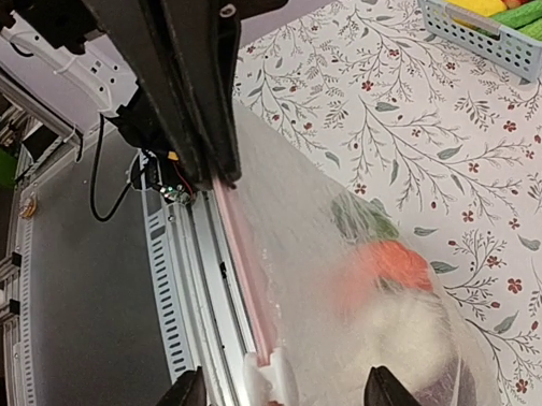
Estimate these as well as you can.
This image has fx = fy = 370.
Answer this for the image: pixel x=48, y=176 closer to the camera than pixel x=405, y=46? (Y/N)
N

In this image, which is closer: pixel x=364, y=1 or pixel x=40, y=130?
pixel x=364, y=1

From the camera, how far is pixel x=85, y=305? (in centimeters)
53.8

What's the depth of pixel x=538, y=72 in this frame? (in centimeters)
36.7

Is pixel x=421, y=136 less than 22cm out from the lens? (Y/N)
N

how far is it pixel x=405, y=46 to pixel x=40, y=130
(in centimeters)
84.9

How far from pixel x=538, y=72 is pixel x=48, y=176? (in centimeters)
95.5

